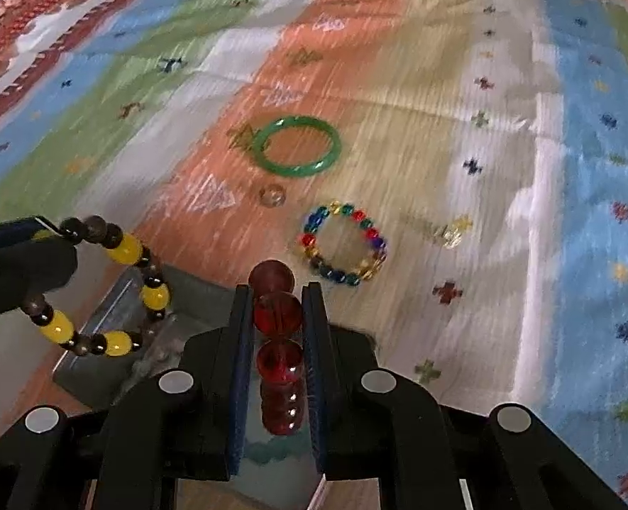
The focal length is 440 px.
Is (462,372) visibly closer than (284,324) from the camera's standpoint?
No

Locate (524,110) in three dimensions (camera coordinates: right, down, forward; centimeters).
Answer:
(20.0, -12.9, 36.1)

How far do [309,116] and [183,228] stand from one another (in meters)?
0.152

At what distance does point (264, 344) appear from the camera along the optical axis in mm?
124

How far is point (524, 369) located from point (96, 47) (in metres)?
0.591

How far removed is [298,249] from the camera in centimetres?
30.5

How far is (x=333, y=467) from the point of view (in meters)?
0.073

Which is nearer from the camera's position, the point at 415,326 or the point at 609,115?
the point at 415,326

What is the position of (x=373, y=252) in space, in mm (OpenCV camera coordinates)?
(41, -2, 301)

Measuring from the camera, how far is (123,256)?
17.2 centimetres

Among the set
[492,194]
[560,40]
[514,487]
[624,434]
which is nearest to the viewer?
[514,487]

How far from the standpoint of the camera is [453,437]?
74 millimetres

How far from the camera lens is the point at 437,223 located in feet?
1.019

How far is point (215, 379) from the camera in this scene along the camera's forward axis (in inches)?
3.31

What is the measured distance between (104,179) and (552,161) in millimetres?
389

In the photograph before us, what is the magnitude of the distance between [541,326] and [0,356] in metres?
0.376

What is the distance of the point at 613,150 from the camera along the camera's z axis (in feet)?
1.092

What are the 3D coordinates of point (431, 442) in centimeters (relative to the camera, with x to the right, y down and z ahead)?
(2.0, 3.2, 6.7)

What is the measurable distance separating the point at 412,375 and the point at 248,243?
0.478 ft

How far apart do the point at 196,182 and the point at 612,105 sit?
0.425 meters

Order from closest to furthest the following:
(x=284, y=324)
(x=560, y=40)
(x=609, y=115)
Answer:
(x=284, y=324), (x=609, y=115), (x=560, y=40)

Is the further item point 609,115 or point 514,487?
point 609,115

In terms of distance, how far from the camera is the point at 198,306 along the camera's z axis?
0.771 ft
